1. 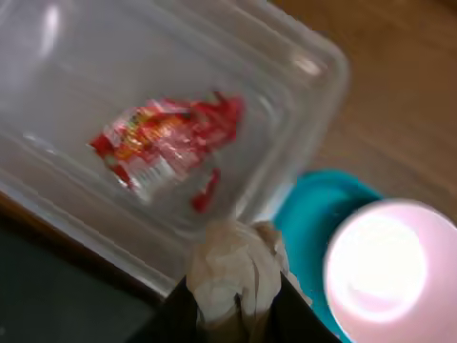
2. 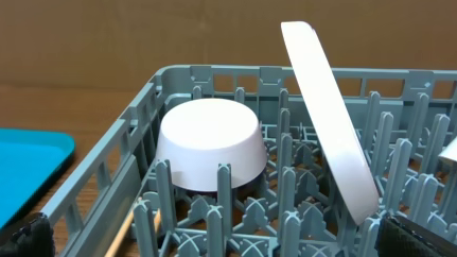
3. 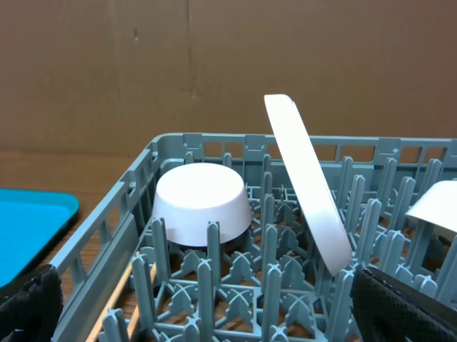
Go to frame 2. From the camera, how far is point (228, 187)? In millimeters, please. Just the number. 288
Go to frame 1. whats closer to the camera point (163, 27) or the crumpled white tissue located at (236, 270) crumpled white tissue located at (236, 270)
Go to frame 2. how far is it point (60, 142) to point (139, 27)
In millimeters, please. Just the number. 249
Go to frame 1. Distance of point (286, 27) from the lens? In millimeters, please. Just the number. 295
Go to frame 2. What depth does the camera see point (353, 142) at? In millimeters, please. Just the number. 227
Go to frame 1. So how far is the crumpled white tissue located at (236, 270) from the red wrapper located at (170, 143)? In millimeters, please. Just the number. 215
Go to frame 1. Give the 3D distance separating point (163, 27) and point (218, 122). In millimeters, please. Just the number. 112
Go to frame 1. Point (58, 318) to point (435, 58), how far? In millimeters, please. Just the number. 428
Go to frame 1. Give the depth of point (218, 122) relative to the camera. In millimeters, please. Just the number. 279
